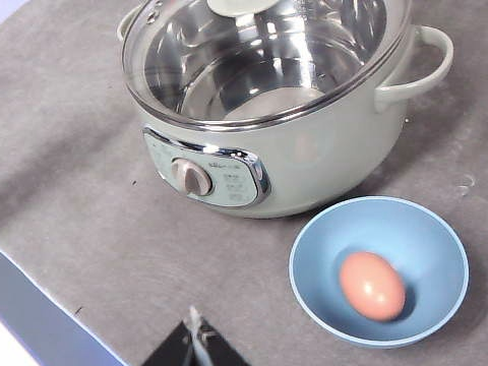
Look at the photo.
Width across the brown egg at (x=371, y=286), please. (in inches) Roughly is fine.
2
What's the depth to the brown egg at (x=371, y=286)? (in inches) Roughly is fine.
14
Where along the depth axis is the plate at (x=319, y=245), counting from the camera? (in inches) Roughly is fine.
15
